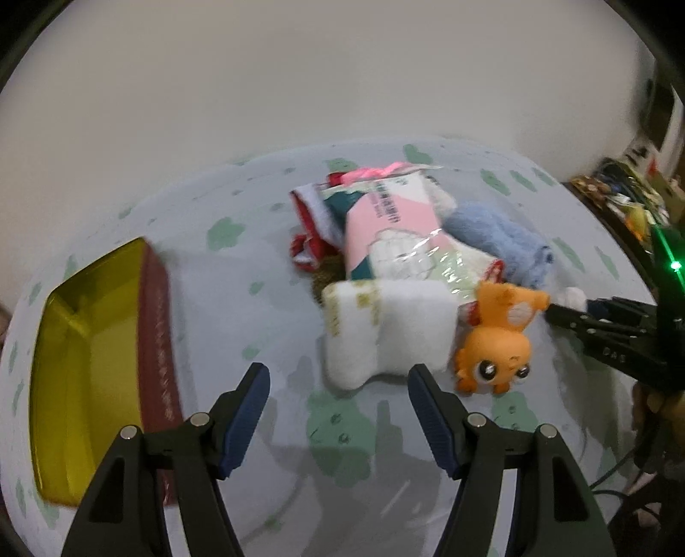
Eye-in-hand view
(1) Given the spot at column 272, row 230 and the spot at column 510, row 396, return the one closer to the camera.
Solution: spot at column 510, row 396
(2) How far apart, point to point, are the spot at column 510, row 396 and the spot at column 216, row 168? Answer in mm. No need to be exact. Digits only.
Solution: 451
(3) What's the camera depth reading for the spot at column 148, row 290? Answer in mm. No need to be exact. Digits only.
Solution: 173
